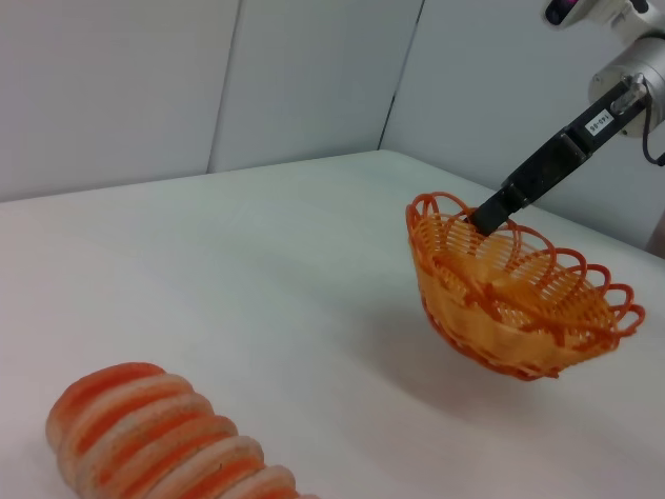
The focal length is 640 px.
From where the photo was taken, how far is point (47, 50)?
0.412 metres

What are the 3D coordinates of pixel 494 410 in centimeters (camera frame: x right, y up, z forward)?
(9.3, -9.3, 37.2)

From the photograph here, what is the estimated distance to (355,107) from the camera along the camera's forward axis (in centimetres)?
80.4

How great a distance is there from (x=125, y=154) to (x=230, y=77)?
12.5cm

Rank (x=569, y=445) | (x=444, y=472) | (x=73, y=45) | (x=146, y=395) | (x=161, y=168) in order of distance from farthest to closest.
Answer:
(x=161, y=168) > (x=73, y=45) > (x=569, y=445) > (x=444, y=472) > (x=146, y=395)

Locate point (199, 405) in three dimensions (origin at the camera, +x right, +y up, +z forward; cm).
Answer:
(-5.1, -6.0, 24.7)

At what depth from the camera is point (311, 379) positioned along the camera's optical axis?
34.8 centimetres

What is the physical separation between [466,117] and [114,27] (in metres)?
0.540

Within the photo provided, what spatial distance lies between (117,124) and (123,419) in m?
0.314

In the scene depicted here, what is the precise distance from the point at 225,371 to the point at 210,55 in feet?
1.011

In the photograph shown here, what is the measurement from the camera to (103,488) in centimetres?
21.6

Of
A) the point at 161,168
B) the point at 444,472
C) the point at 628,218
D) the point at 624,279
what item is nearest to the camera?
the point at 444,472

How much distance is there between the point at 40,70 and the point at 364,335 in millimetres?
269

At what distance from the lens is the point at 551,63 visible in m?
0.796

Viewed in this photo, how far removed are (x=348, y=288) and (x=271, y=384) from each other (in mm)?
144

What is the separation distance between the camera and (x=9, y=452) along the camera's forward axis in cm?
24.8

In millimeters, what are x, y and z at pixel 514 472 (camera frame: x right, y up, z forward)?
(91, -112, 325)

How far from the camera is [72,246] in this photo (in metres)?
0.408

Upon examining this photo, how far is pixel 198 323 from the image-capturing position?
36.8 centimetres

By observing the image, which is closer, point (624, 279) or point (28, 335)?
point (28, 335)

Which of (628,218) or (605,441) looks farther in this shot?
(628,218)

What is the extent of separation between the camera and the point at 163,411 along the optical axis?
9.22 inches

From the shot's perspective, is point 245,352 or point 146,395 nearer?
point 146,395
